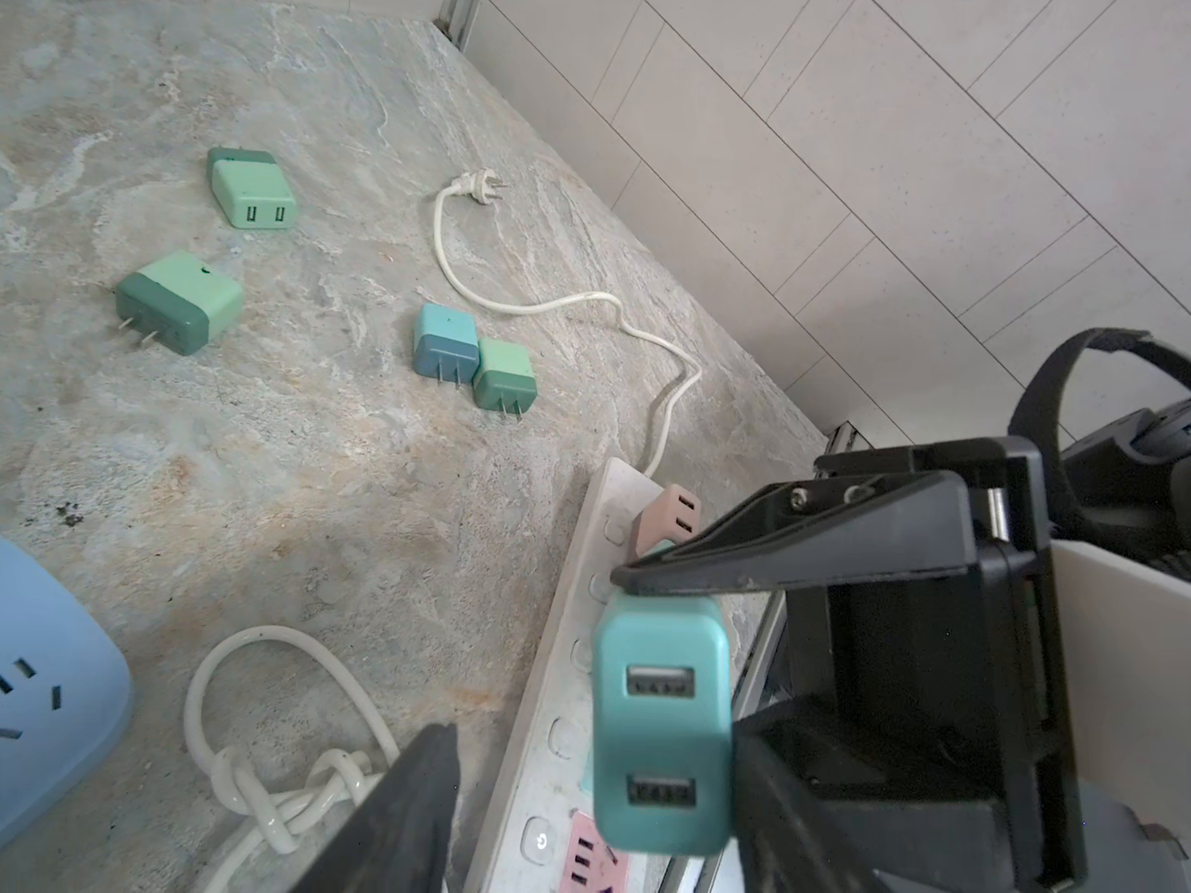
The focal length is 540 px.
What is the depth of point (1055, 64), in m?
0.49
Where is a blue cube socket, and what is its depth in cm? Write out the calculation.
Location: (446, 351)
Edge pixels: (439, 379), (455, 311)
Apparent span = √((455 − 439)² + (379 − 311)²) = 70 px
Real span ≈ 4.9 cm
Depth = focal length × real span ÷ apparent span = 540 × 4.9 ÷ 70 = 37.8 cm
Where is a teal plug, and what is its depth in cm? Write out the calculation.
Location: (660, 639)
Edge pixels: (593, 724), (731, 723)
Apparent span = √((731 − 593)² + (724 − 723)²) = 138 px
Real span ≈ 2.5 cm
Depth = focal length × real span ÷ apparent span = 540 × 2.5 ÷ 138 = 9.8 cm
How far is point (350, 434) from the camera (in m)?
0.33
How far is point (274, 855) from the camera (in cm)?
21.8
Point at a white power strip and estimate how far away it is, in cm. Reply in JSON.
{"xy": [521, 861], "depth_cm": 23.5}
